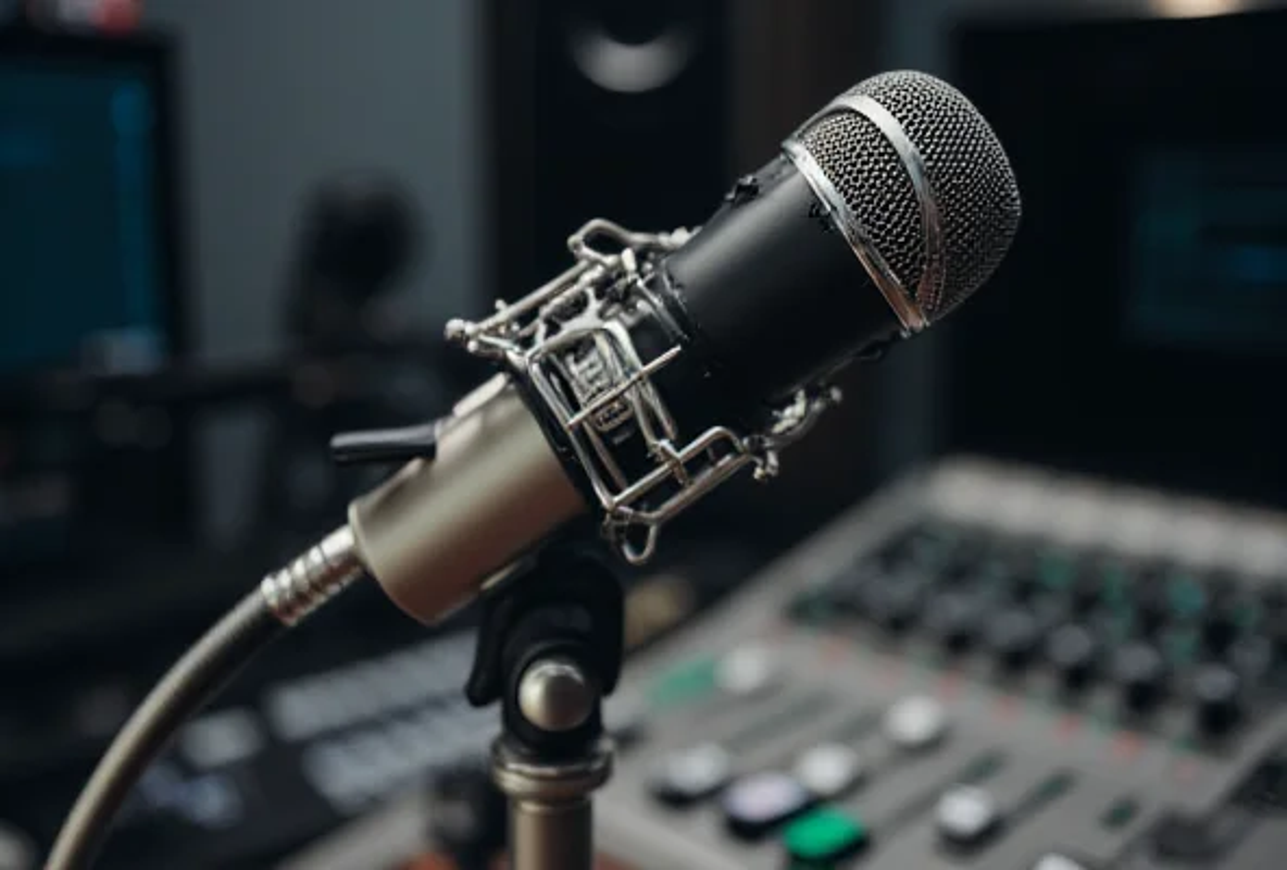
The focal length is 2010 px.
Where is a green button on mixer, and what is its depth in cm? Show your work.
Position in the image: (825, 838)
Edges: (785, 844), (866, 829)
Size in the image = sqrt((866 - 785)**2 + (844 - 829)**2) = 82 px
True size ~ 2.3 cm
Distance from the camera = focal length * true size / size in the image = 2010 * 2.3 / 82 = 56.4 cm
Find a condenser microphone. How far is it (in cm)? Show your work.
Position in the image: (688, 346)
Edges: (283, 614), (994, 138)
Size in the image = sqrt((994 - 283)**2 + (614 - 138)**2) = 856 px
True size ~ 19.1 cm
Distance from the camera = focal length * true size / size in the image = 2010 * 19.1 / 856 = 44.8 cm
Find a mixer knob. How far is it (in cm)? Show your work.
Position in the image: (1216, 699)
Edges: (1216, 664), (1218, 736)
Size in the image = sqrt((1218 - 1216)**2 + (736 - 664)**2) = 72 px
True size ~ 2.3 cm
Distance from the camera = focal length * true size / size in the image = 2010 * 2.3 / 72 = 64.2 cm
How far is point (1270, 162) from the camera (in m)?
0.796
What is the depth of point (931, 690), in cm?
70.2
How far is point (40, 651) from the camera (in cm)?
83.2
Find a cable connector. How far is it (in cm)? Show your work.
Position in the image: (311, 577)
Edges: (270, 610), (355, 544)
Size in the image = sqrt((355 - 270)**2 + (610 - 544)**2) = 108 px
True size ~ 2.5 cm
Distance from the camera = focal length * true size / size in the image = 2010 * 2.5 / 108 = 46.5 cm
